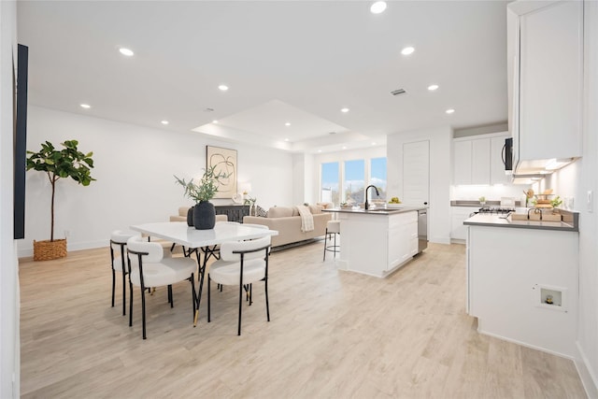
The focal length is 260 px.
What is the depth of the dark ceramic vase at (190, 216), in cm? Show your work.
Opposite edges: (190, 207), (190, 226)
Real span ≈ 21.7 cm
Span in pixels = 226 - 207 = 19 px
Depth = focal length * real span / span in pixels = 260 * 21.7 / 19 = 296.9 cm
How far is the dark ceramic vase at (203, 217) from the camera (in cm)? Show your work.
Opposite edges: (204, 200), (204, 230)
Real span ≈ 31.1 cm
Span in pixels = 230 - 200 = 30 px
Depth = focal length * real span / span in pixels = 260 * 31.1 / 30 = 269.5 cm
